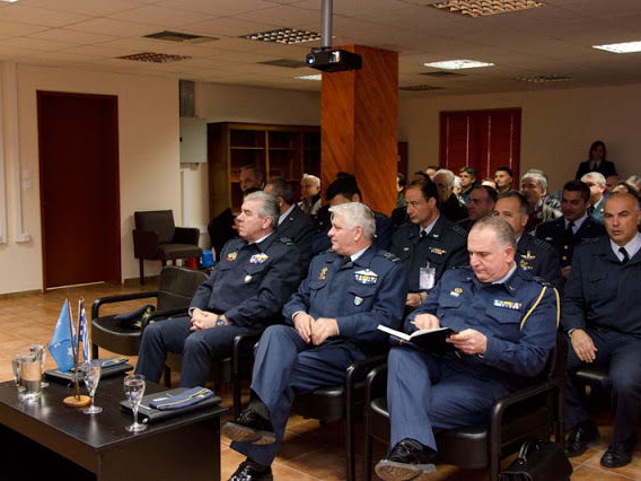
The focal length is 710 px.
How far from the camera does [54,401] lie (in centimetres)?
317

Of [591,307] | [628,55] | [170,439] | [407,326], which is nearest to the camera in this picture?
[170,439]

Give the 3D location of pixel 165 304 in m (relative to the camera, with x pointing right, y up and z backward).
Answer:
(-1.14, -0.47, -5.22)

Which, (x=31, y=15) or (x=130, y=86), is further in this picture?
(x=130, y=86)

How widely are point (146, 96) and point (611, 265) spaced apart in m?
7.55

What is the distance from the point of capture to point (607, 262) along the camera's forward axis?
4.06m

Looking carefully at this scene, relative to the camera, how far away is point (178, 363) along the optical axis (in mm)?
4381

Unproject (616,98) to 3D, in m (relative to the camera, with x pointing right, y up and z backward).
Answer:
(4.71, 2.25, -11.24)

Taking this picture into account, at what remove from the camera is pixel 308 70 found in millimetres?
9604

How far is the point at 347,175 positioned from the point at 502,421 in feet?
13.4

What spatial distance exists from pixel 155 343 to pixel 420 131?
33.7ft

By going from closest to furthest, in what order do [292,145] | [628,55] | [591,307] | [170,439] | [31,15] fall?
[170,439] → [591,307] → [31,15] → [628,55] → [292,145]

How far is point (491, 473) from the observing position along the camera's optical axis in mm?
2829

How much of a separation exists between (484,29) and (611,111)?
562cm

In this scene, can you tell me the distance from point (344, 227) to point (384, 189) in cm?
379

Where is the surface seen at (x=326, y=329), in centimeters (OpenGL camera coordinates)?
(3, -45, -362)

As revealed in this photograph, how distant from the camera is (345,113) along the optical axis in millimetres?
7228

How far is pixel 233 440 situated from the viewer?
3.50 meters

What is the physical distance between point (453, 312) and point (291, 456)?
1.28m

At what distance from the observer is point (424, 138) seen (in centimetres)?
1367

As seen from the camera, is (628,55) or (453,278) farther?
(628,55)

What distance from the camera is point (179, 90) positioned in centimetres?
1059

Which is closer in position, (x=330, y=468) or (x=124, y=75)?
(x=330, y=468)
